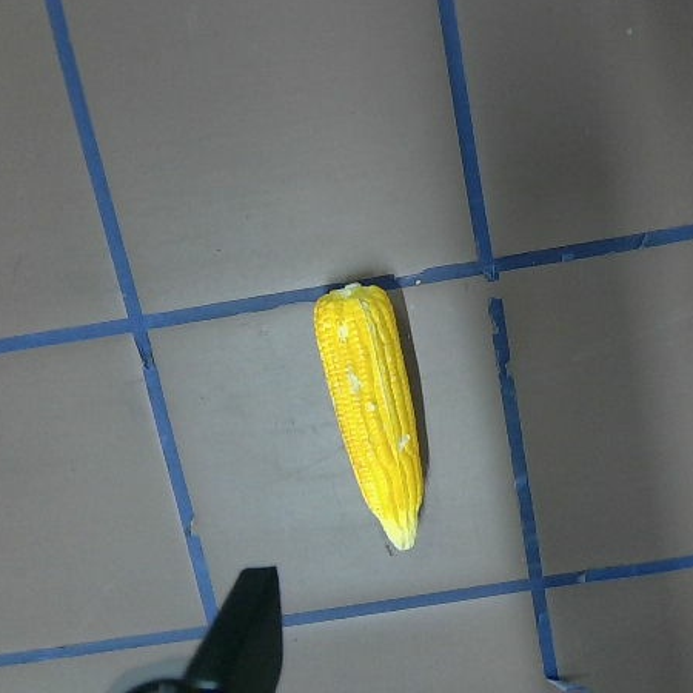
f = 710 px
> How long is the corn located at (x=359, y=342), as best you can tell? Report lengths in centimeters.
I make the corn located at (x=359, y=342) about 18.4 centimeters.
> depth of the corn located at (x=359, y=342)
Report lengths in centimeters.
I'd estimate 43.8 centimeters.
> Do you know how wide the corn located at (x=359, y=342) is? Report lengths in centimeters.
The corn located at (x=359, y=342): about 4.8 centimeters.
